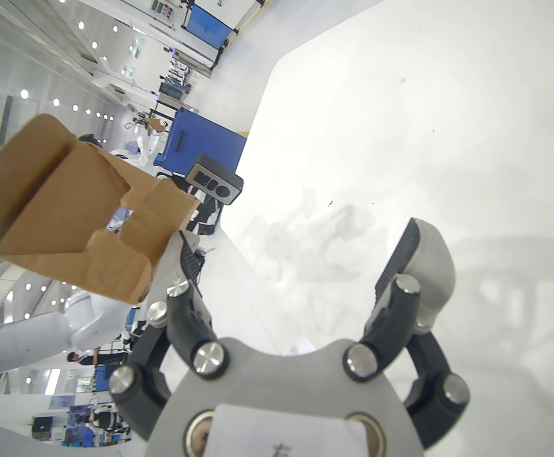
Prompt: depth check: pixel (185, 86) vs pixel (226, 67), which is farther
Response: Pixel (185, 86).

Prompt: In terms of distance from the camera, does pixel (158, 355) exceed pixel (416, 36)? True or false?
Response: False.

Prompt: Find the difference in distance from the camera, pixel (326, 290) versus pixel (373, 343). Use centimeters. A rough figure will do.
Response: About 25 centimetres.

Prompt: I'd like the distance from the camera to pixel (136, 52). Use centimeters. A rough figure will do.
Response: About 456 centimetres.

